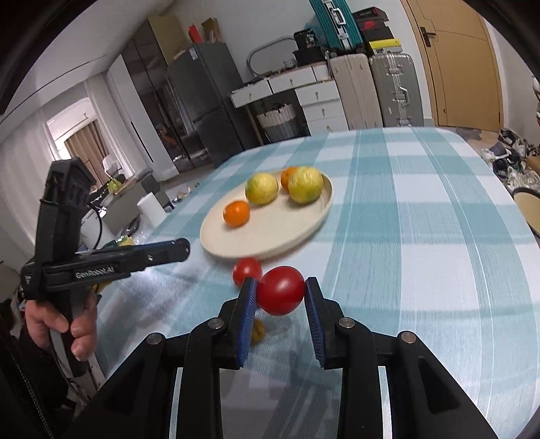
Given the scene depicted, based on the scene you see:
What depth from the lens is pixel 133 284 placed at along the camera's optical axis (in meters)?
0.297

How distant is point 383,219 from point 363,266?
0.069 metres

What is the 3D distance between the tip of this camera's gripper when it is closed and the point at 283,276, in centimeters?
1.9

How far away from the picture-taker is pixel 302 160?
0.418 m

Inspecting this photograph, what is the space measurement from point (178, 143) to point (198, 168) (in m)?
0.477

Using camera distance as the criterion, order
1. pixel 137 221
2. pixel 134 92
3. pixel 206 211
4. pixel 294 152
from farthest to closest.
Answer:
pixel 134 92 → pixel 137 221 → pixel 294 152 → pixel 206 211

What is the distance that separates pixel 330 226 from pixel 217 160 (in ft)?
7.457

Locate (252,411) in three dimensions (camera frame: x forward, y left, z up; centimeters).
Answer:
(11.3, 2.0, -13.3)

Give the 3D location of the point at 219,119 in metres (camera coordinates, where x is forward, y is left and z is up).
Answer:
(1.798, 0.608, 1.150)

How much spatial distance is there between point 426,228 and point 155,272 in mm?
390

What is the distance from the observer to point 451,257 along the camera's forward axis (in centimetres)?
14.6

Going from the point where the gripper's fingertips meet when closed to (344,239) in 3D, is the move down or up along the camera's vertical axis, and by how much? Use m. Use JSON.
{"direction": "up", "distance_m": 0.030}

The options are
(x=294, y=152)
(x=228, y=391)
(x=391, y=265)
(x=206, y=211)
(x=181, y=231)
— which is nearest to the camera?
(x=228, y=391)

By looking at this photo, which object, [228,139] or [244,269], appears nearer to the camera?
[244,269]

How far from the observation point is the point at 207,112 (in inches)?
70.07

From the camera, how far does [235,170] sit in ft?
1.747

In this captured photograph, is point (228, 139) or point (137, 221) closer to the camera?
point (137, 221)

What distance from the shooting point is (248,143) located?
2003 millimetres

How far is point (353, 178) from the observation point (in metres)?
0.302

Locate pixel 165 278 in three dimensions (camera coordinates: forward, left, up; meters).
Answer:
(0.275, 0.173, -0.068)

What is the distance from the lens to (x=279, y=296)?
11.1cm

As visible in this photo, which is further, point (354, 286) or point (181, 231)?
point (181, 231)

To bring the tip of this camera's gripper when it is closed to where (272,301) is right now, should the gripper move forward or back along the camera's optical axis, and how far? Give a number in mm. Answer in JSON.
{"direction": "back", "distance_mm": 18}

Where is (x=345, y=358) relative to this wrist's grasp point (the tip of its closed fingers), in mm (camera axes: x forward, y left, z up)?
(-68, -22, -7)

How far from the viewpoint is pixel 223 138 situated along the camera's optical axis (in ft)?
6.424

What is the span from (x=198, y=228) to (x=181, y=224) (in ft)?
0.240

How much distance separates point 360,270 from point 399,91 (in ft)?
5.201
